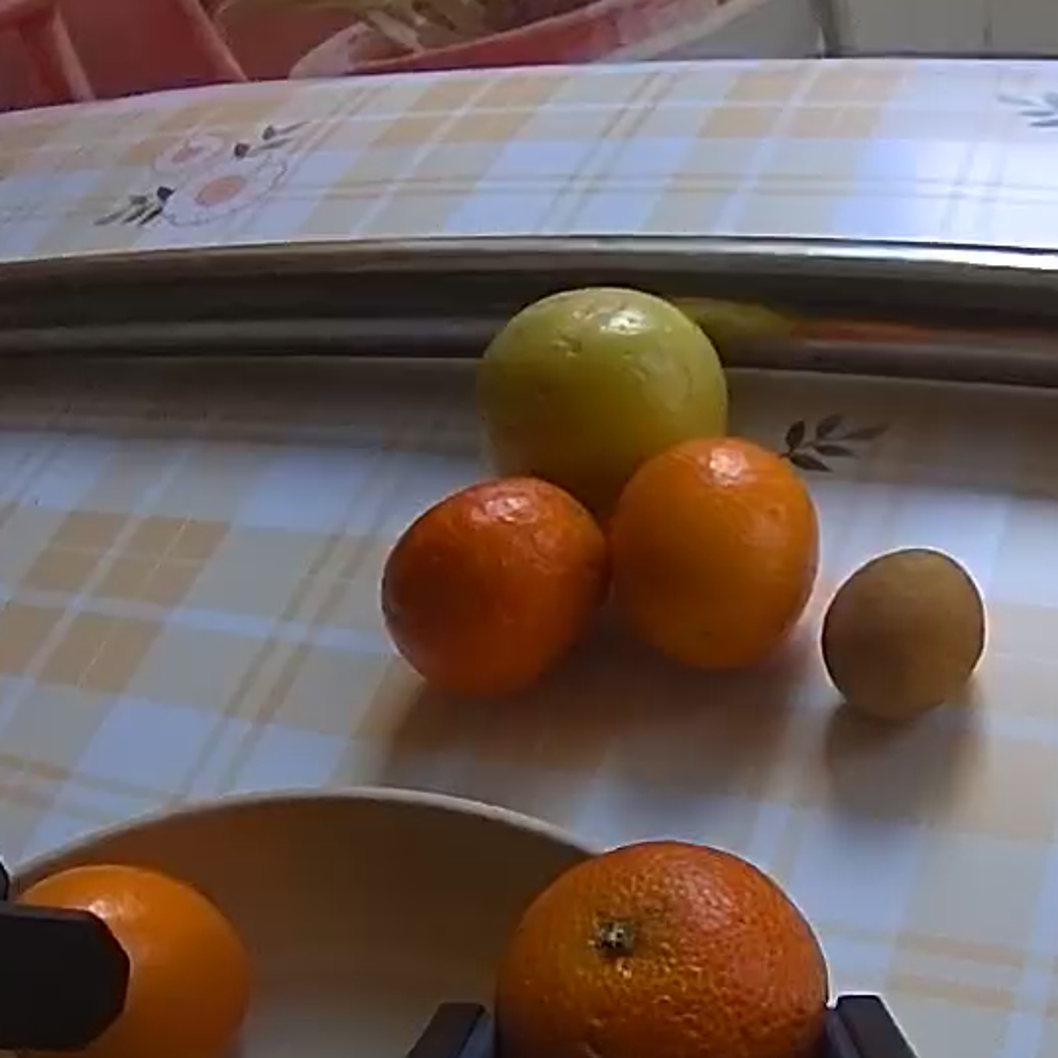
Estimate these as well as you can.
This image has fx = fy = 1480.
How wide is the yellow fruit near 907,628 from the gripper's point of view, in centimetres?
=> 2.6 centimetres.
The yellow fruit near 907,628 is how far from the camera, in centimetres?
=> 22.4 centimetres.
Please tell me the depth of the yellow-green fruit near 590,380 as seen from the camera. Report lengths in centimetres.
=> 25.4 centimetres.
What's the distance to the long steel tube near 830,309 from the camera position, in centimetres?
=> 27.8 centimetres.
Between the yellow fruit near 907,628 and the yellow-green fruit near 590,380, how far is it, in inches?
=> 2.9 inches.
